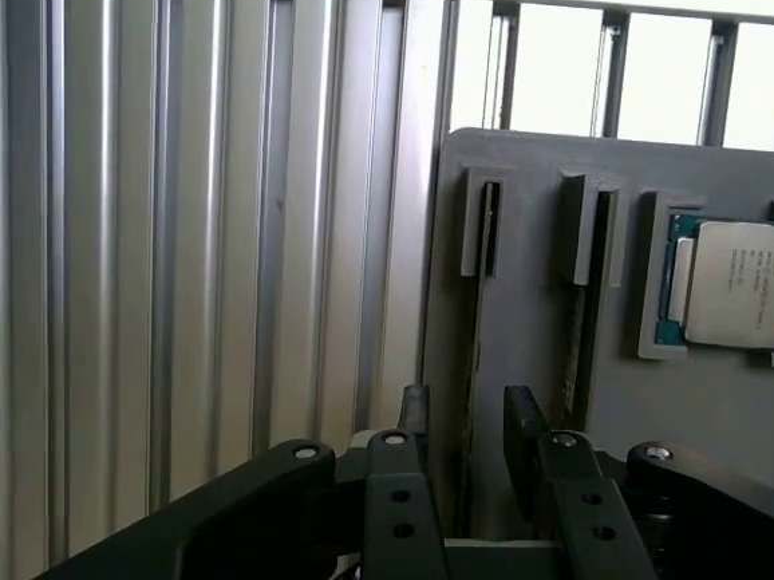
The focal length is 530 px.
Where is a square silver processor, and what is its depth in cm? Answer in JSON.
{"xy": [747, 265], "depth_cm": 17.6}
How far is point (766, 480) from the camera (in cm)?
19.8
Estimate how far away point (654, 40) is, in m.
0.19
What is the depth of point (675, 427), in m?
0.20
